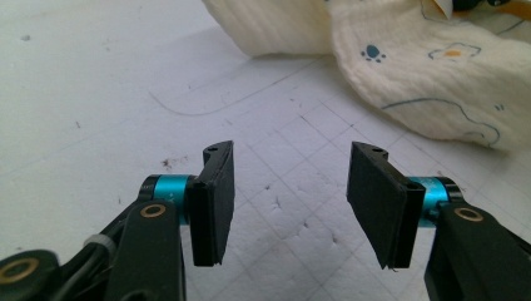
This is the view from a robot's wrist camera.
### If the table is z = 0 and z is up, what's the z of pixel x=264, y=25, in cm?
roughly 2.3 centimeters

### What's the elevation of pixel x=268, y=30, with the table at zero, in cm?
roughly 2.0 centimeters

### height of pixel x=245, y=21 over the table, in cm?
roughly 2.5 centimeters

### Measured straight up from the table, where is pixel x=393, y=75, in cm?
roughly 1.8 centimeters

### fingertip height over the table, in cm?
roughly 2.3 centimeters

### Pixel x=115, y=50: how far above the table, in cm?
roughly 0.0 centimeters

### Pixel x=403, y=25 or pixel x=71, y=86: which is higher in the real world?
pixel x=403, y=25

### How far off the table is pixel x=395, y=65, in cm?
roughly 1.9 centimeters

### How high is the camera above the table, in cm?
roughly 11.5 centimeters

